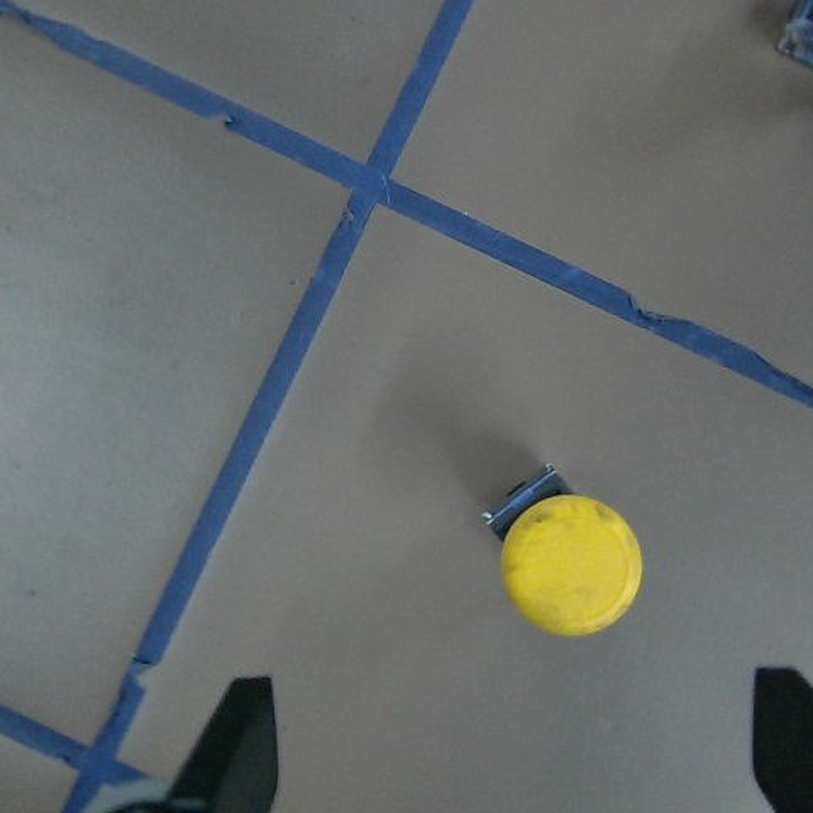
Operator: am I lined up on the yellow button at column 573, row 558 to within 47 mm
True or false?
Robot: True
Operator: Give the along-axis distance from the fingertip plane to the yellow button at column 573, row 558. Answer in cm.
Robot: 5.4 cm
